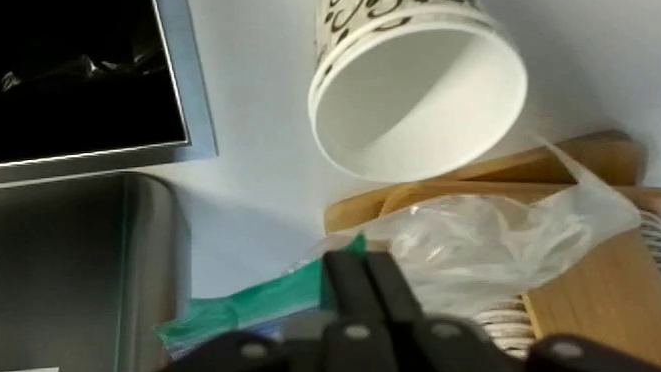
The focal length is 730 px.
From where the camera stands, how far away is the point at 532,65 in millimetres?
474

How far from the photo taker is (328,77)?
0.967 feet

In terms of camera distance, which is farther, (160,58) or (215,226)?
(215,226)

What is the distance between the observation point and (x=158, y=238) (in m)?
0.479

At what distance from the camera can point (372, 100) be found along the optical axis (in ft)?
1.160

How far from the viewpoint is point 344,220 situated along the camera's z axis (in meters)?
0.549

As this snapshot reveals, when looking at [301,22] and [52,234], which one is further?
[52,234]

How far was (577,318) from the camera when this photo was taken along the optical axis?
0.450 meters

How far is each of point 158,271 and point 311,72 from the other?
0.160 meters

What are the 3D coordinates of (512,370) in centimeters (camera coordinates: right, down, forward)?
(2.9, 3.0, 12.3)

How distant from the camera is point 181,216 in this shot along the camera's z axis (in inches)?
20.74

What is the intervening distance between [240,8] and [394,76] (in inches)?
4.12

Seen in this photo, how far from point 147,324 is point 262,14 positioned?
195 millimetres

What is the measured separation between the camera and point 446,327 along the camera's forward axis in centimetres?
13.2

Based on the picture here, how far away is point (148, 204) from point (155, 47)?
117 millimetres

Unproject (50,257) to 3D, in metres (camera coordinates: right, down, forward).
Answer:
(-0.180, 0.046, 0.450)

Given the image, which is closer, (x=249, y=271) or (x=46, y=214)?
(x=46, y=214)

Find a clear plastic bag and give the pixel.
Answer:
(477, 247)
